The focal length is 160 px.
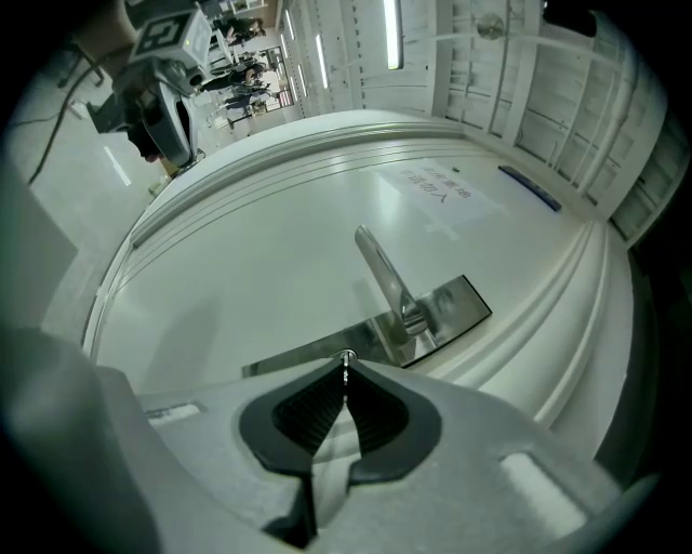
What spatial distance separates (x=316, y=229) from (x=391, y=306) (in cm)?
22.2

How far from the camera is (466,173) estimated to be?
0.40m

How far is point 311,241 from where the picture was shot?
288 mm

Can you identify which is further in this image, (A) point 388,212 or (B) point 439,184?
(B) point 439,184

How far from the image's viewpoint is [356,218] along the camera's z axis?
311 mm

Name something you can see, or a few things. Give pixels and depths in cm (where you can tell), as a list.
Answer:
- key (346, 369)
- lock plate (467, 305): 18.3 cm

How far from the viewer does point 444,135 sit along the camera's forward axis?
0.68 metres

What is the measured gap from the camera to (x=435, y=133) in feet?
2.18

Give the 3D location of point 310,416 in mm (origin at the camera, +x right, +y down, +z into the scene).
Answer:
(-17, 68, 63)

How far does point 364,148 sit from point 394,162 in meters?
0.21

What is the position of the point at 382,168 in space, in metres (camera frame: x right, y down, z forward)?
(0.109, -0.328, 0.442)

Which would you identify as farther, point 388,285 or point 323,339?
point 323,339

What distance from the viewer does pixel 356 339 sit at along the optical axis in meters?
0.18

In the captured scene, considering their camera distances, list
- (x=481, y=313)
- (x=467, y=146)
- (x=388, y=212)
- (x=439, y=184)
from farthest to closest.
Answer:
(x=467, y=146)
(x=439, y=184)
(x=388, y=212)
(x=481, y=313)

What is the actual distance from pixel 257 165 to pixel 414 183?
63.1 centimetres

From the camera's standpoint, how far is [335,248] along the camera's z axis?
0.891 ft

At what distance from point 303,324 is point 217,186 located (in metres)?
0.77

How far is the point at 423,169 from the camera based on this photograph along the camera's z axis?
1.386ft
